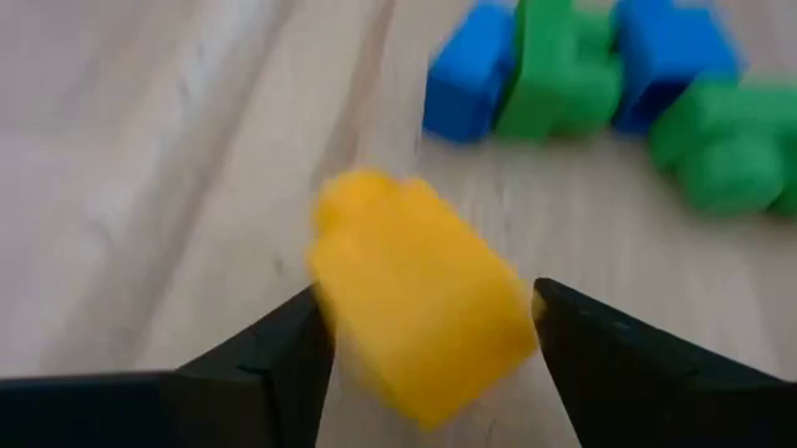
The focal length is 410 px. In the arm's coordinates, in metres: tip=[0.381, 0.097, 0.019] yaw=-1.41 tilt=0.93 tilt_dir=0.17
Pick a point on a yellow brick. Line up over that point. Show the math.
Yellow brick: at (417, 293)
Spot straight below the gripper: (439, 295)
Offset right in the image ~ -0.006 m
Offset up in the image ~ -0.008 m
Image right, in the arm's axes = (cos(yaw), sin(yaw)) = (cos(-1.41), sin(-1.41)) = (0.160, -0.987)
Image up, in the arm's axes = (-sin(yaw), cos(yaw)) = (0.987, 0.160)
Move = offset right * image right + offset up * image up = -0.006 * (0.160, -0.987) + (-0.008) * (0.987, 0.160) = (-0.009, 0.005) m
New position = tip + move = (0.381, 0.097) + (-0.009, 0.005) = (0.372, 0.102) m
Length of the move = sqrt((-0.009)**2 + 0.005**2) = 0.010 m
Already lined up (within 0.02 m)? 0.010 < 0.02, so yes
